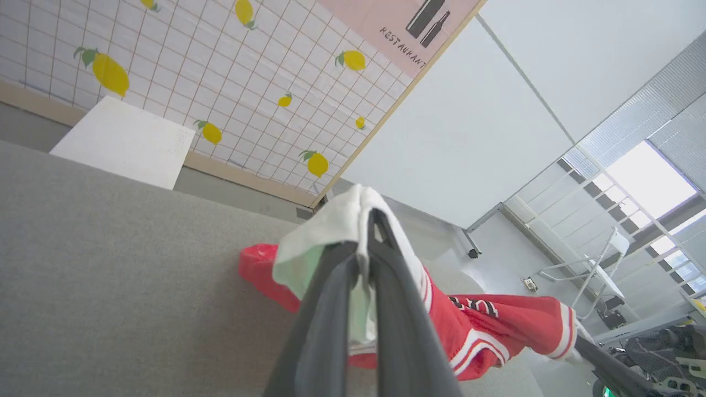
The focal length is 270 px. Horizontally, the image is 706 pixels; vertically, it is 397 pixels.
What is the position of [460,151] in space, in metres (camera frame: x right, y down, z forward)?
(0.532, -0.179, 1.308)

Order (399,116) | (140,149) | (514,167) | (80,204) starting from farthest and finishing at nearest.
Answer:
(514,167), (399,116), (140,149), (80,204)

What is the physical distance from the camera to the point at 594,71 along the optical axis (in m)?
1.147

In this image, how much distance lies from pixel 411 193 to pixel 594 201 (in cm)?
244.0

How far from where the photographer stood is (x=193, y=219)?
33.6cm

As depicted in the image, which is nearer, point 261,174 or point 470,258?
point 261,174

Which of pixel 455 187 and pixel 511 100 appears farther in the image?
pixel 455 187

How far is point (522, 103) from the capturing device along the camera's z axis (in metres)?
1.188

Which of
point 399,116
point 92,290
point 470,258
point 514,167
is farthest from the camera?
point 470,258

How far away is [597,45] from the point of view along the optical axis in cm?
105.8

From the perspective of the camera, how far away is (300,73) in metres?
0.717

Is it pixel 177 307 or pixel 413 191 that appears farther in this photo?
pixel 413 191

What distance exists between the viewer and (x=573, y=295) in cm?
242.7

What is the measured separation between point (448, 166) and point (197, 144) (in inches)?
43.61

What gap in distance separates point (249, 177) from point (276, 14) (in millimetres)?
503

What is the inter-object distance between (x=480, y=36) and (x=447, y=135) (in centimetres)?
41.2

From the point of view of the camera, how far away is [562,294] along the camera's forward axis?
226.7 cm

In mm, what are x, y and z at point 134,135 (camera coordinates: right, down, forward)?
(-518, -126, 628)

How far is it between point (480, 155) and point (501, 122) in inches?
7.36

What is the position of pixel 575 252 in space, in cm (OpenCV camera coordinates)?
(229.5, 66.2, 267.2)

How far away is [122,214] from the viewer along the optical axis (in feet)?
0.935

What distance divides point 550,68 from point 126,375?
1492 mm

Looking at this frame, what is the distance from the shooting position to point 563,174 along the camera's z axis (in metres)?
2.725
